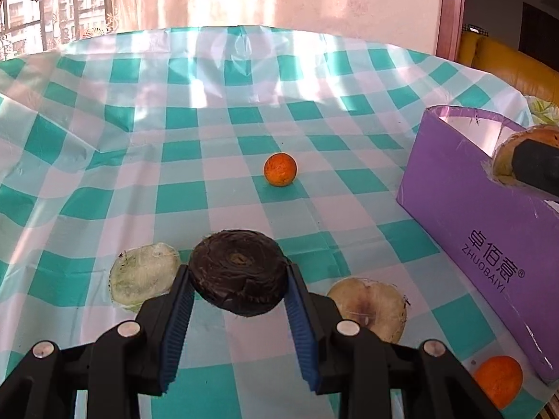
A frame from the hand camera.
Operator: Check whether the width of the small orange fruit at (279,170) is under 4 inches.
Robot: Yep
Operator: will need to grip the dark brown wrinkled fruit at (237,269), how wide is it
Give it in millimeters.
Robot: About 37 millimeters
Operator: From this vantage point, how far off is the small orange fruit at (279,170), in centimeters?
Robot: About 32.5 centimeters
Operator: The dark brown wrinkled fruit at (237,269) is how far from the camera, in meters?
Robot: About 0.108 meters
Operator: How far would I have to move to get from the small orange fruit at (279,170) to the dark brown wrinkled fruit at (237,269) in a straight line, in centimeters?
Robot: About 23.0 centimeters
